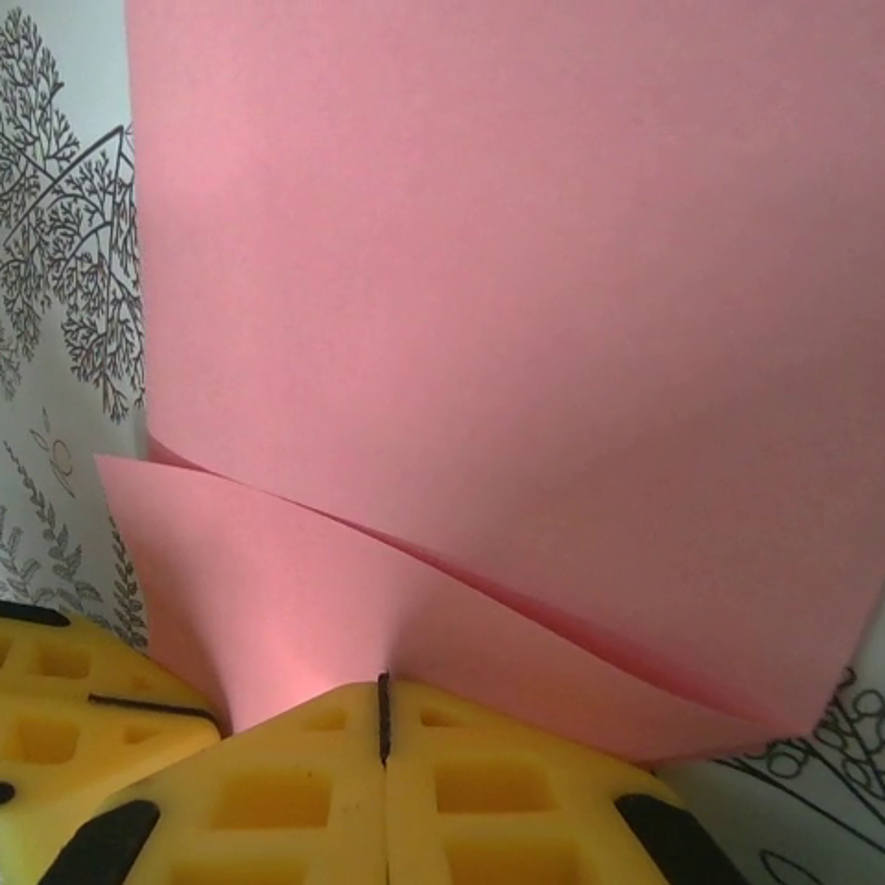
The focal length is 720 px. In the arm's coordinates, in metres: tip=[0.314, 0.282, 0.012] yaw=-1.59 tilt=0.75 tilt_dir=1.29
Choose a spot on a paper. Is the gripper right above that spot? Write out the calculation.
Paper: at (519, 332)
Spot straight below the gripper: (391, 711)
Error right in the image ~ 0.017 m
Error up in the image ~ 0.050 m
Image right, in the arm's axes = (cos(yaw), sin(yaw)) = (cos(-1.59), sin(-1.59)) = (-0.019, -1.000)
Image up, in the arm's axes = (-sin(yaw), cos(yaw)) = (1.000, -0.019)
Move = error right * image right + error up * image up = 0.017 * (-0.019, -1.000) + 0.050 * (1.000, -0.019) = (0.050, -0.018) m
Target = tip + move = (0.314, 0.282) + (0.050, -0.018) = (0.364, 0.264) m
Length of the move = sqrt(0.050**2 + (-0.018)**2) = 0.053 m
Lined up (within 0.02 m)? 0.053 >= 0.02, so no
